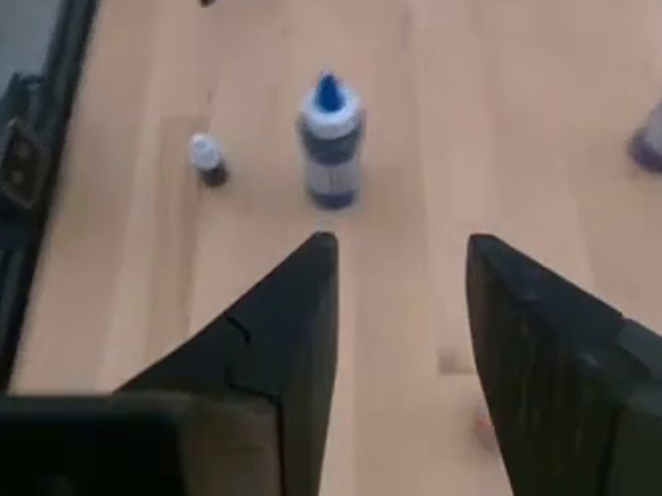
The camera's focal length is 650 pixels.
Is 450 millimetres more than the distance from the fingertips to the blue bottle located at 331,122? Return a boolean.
true
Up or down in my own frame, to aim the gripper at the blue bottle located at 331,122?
down
